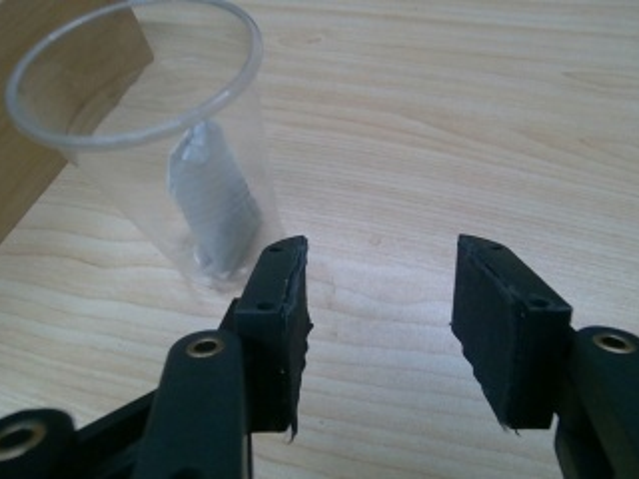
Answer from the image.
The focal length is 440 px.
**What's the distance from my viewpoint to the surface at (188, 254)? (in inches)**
6.4 inches.

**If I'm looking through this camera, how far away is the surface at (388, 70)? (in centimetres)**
26.1 centimetres.

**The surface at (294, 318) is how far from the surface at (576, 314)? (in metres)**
0.134 metres.

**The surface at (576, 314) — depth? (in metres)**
0.162 metres.

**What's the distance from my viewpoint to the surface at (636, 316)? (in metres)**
0.159 metres.

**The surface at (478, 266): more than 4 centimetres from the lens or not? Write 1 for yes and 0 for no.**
1

